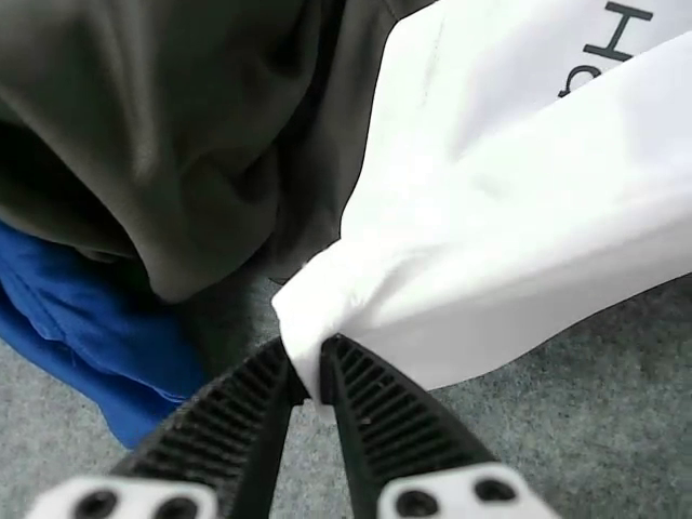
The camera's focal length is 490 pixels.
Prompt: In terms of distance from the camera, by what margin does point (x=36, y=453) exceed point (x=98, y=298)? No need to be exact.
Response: Point (x=36, y=453) sits deeper in the scene than point (x=98, y=298), by 6 cm.

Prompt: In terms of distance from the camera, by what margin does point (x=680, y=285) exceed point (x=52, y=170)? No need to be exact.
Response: Point (x=680, y=285) sits deeper in the scene than point (x=52, y=170), by 3 cm.

